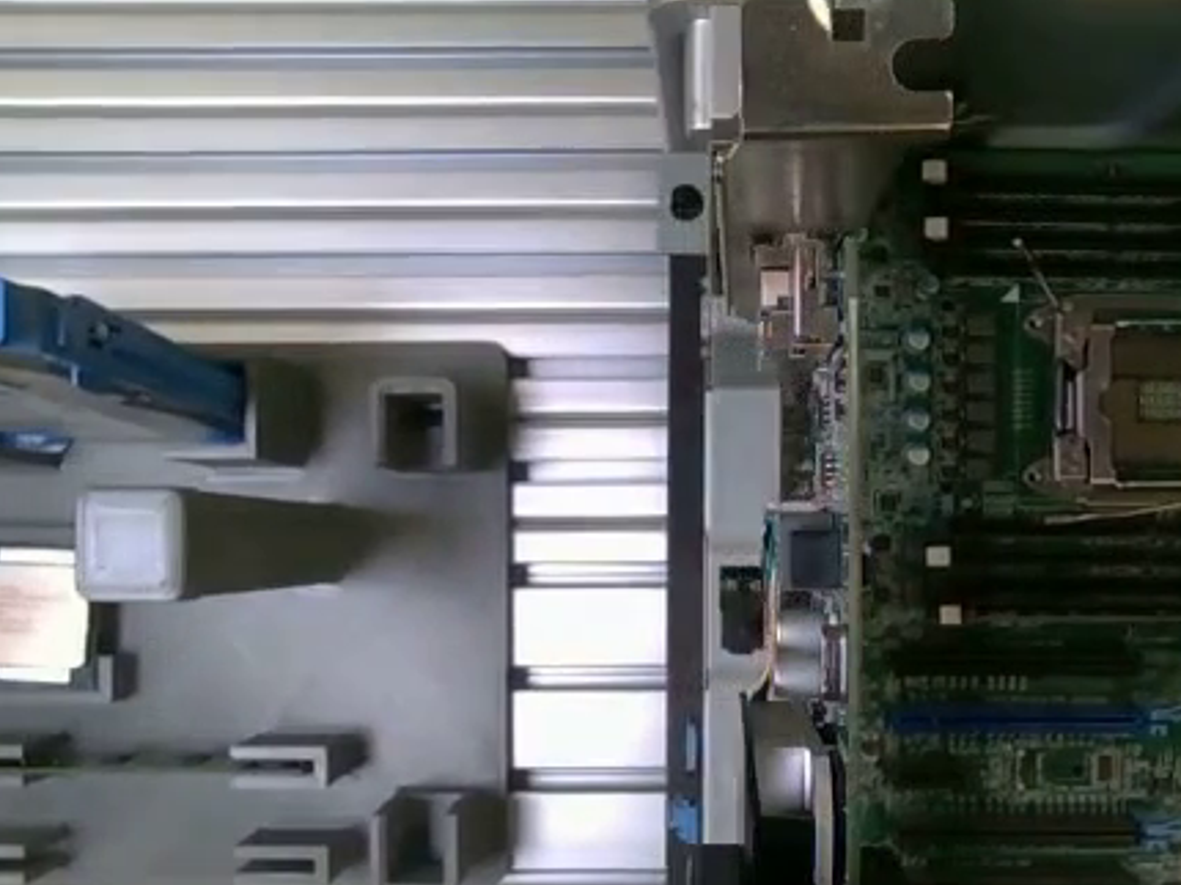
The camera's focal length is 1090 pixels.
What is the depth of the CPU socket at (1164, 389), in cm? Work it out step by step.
Physical span: about 7.3 cm
Edges: (1164, 295), (1164, 496)
Span in pixels = 496 - 295 = 201 px
Depth = focal length * physical span / span in pixels = 1090 * 7.3 / 201 = 39.6 cm
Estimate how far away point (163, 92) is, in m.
0.41
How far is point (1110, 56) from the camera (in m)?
0.32
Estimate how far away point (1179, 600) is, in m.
0.39
